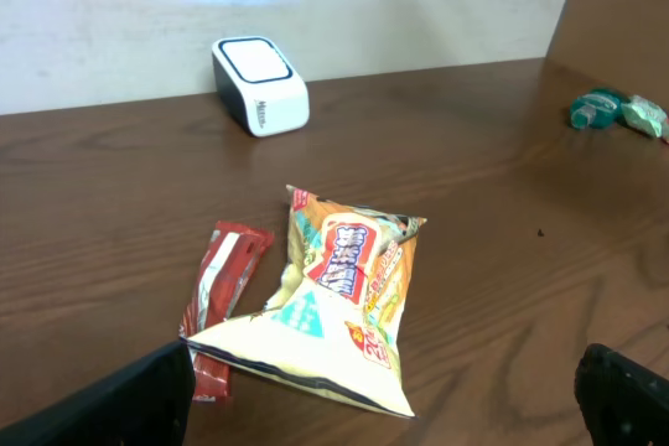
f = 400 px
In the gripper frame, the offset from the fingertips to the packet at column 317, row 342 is 3.6 cm to the left, 9.1 cm down and 10.7 cm forward.
